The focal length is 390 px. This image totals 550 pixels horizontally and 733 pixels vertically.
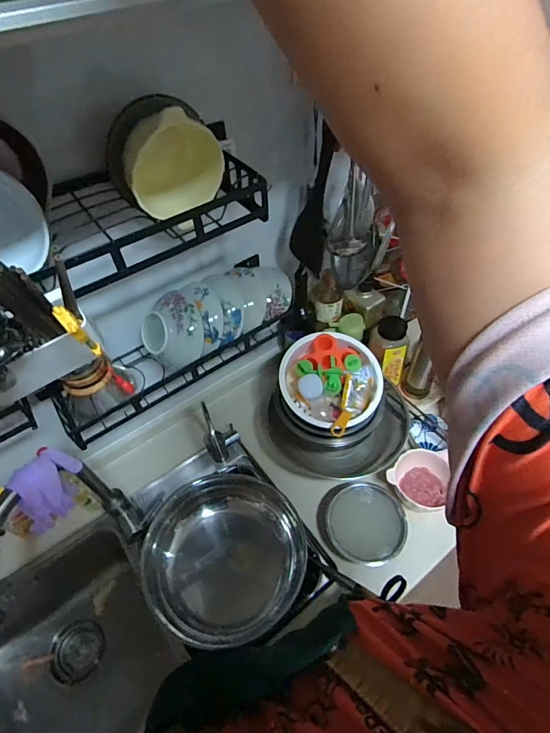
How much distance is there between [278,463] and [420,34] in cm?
82.1

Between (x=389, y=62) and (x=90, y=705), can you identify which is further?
(x=90, y=705)

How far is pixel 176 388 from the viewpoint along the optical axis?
68.3cm

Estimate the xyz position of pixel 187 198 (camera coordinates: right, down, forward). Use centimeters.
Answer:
(-11.9, -22.9, 53.6)

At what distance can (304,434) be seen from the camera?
79.8cm

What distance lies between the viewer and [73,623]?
0.884 metres

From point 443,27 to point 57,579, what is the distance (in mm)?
1096

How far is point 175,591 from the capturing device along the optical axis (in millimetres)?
744

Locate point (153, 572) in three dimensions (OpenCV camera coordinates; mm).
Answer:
(-225, 380, 727)

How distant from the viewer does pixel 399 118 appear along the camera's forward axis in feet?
0.481

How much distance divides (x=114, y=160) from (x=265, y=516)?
65.6cm

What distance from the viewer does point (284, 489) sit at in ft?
2.832

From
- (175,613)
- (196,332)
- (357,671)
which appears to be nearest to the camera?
(357,671)

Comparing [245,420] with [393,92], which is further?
[245,420]

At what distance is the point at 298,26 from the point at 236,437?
0.806 m

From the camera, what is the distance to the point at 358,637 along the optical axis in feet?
0.925

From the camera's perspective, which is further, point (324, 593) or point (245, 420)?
point (245, 420)

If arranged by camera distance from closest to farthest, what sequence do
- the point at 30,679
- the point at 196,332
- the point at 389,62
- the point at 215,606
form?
the point at 389,62 → the point at 196,332 → the point at 30,679 → the point at 215,606

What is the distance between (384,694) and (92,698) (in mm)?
939

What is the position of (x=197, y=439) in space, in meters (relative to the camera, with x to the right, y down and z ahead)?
(-0.190, 0.179, 0.964)

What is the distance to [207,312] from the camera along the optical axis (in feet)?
2.136

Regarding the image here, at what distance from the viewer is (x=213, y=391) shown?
977mm

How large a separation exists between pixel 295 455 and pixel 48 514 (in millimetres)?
488
